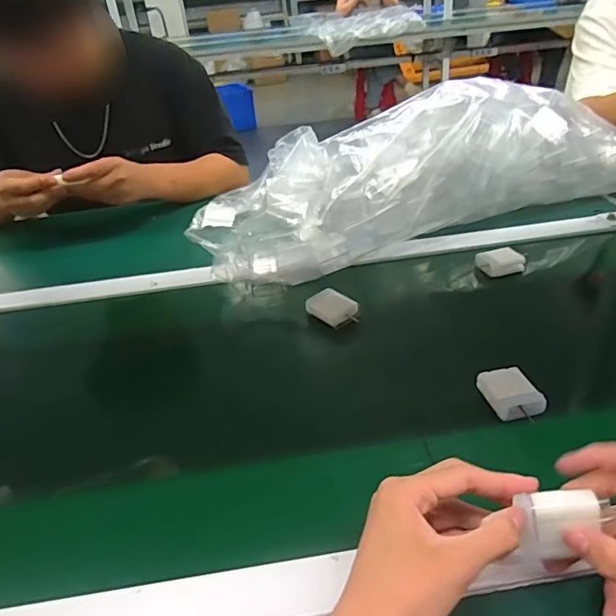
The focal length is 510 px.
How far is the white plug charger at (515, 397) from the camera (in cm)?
45.9
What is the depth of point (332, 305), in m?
0.583
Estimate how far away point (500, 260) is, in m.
0.636
